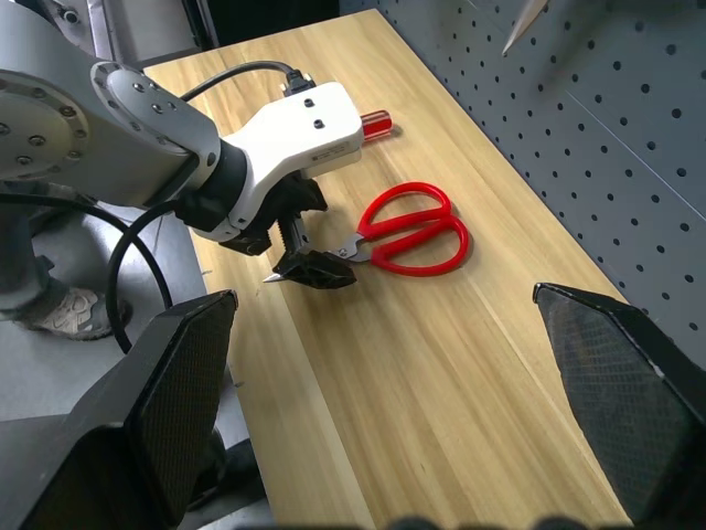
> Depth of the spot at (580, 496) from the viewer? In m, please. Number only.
0.259
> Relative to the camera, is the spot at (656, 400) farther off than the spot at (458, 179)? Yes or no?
no
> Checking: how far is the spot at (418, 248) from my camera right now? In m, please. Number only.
0.350
